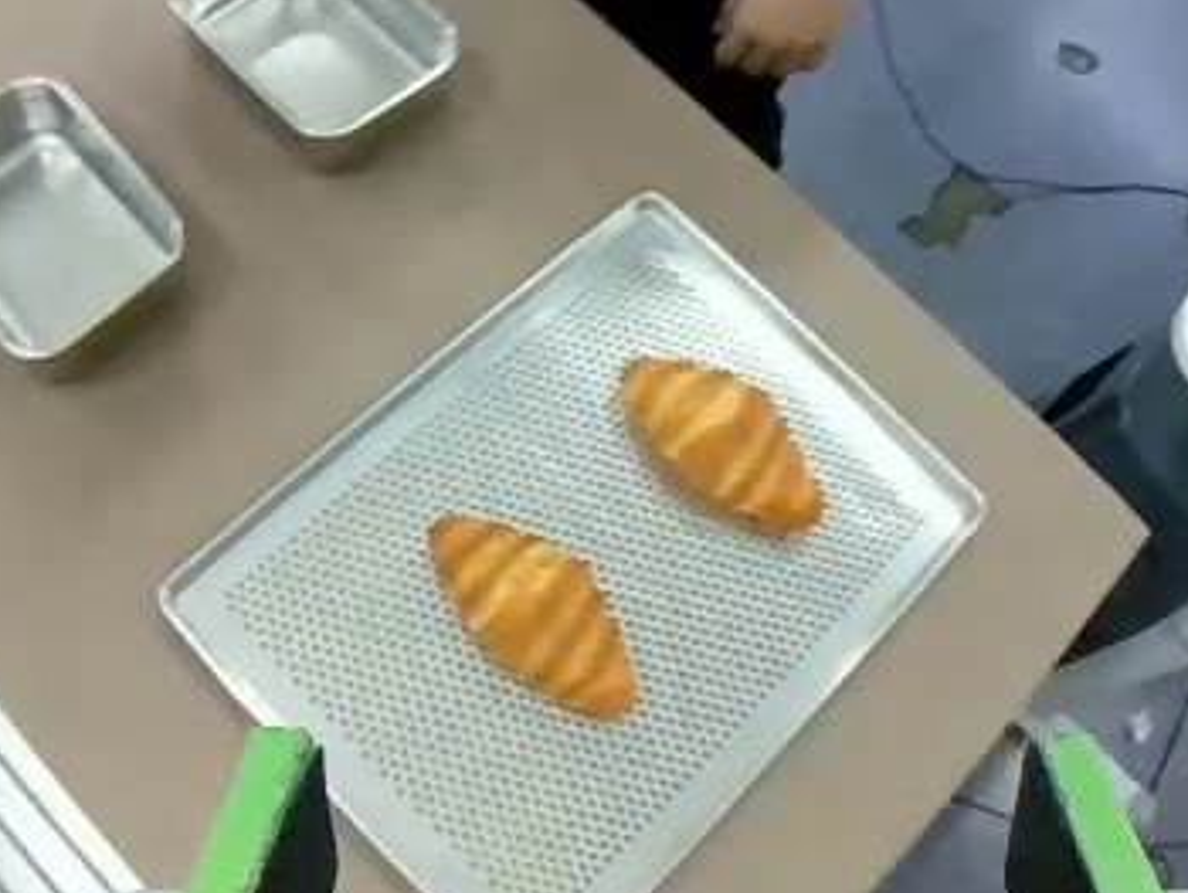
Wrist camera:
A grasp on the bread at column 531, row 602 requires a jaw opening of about 7.2 centimeters.
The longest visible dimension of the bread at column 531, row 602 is 14.5 centimeters.
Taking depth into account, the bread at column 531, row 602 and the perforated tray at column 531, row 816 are 12.0 centimeters apart.
